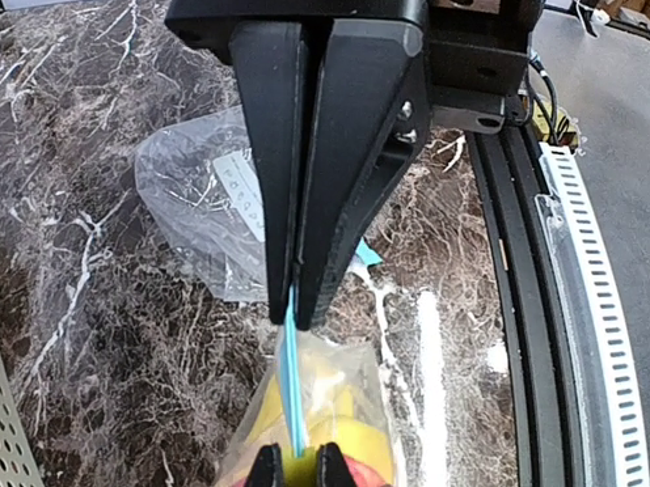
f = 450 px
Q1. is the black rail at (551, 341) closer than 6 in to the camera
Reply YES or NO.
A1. NO.

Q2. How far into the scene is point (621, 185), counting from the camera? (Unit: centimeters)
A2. 41.6 cm.

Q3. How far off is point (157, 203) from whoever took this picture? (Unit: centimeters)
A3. 34.8 cm.

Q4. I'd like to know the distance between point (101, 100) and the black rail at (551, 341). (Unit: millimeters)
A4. 485 mm.

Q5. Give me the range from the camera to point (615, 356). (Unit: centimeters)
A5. 31.7 cm.

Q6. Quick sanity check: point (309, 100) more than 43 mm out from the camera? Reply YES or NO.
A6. YES.

